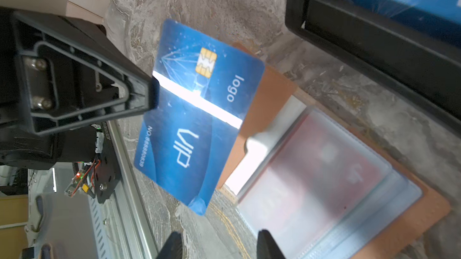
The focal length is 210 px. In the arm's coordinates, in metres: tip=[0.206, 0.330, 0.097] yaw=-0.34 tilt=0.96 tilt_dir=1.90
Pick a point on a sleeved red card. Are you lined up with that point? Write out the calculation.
Sleeved red card: at (322, 175)
Spot straight below the gripper: (285, 217)
Offset right in the picture ≈ 0.027 m
Offset up in the picture ≈ 0.028 m
Picture right, in the arm's axes = (cos(yaw), sin(yaw)) = (cos(-0.34), sin(-0.34)) = (0.943, -0.333)
Picture up, in the arm's axes = (-sin(yaw), cos(yaw)) = (0.333, 0.943)
Move = offset right × picture right + offset up × picture up = 0.027 × (0.943, -0.333) + 0.028 × (0.333, 0.943) = (0.035, 0.017) m
Goal = tip + move = (0.206, 0.330) + (0.035, 0.017) = (0.241, 0.347) m
Length of the move = √(0.035² + 0.017²) = 0.039 m
Lined up (within 0.02 m)? 0.039 ≥ 0.02, so no
